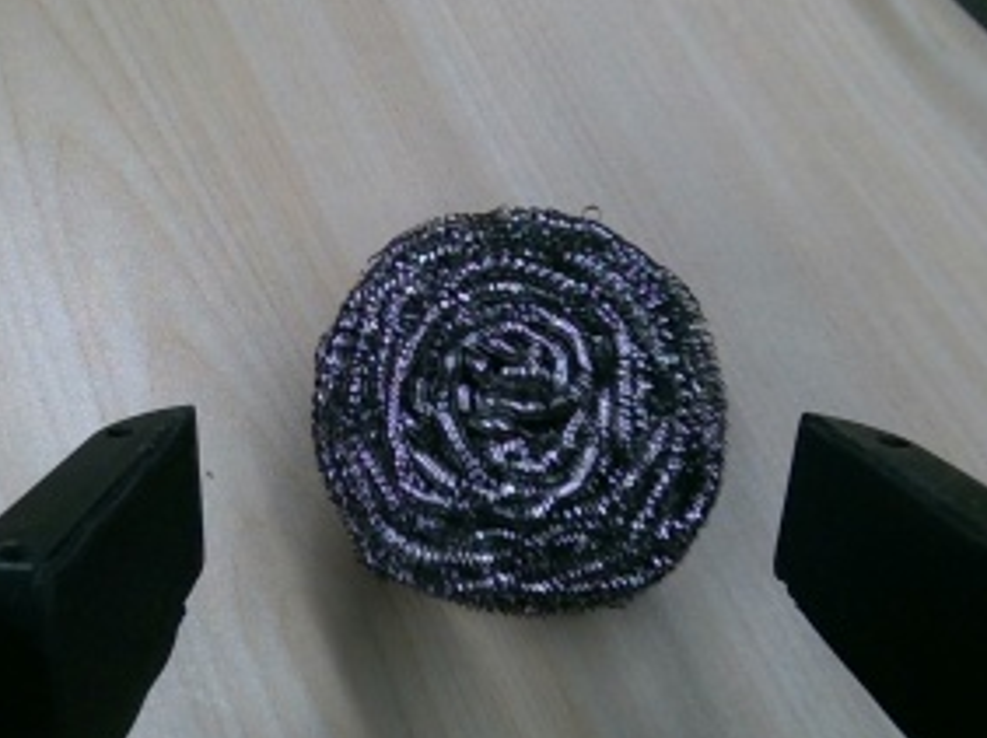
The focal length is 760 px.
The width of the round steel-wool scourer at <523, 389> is 5 centimeters.
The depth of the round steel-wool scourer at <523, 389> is 10 centimeters.
